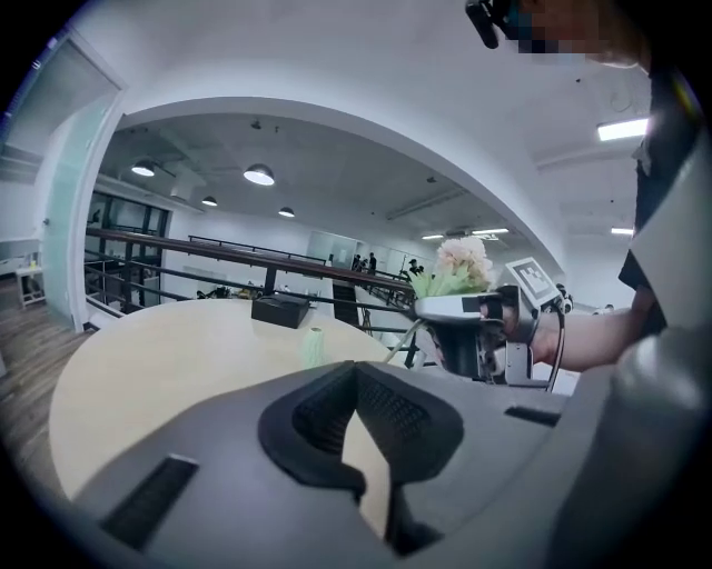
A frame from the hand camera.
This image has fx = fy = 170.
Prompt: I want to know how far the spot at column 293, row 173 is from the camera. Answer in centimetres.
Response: 397.7 cm

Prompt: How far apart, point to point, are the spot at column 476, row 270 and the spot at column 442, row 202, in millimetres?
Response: 4914 mm

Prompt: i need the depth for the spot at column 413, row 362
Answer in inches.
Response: 56.8 in

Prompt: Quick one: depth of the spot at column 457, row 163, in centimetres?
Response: 128.2 cm

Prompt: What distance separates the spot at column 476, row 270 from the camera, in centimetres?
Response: 22.6 cm

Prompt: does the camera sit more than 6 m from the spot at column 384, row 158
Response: no

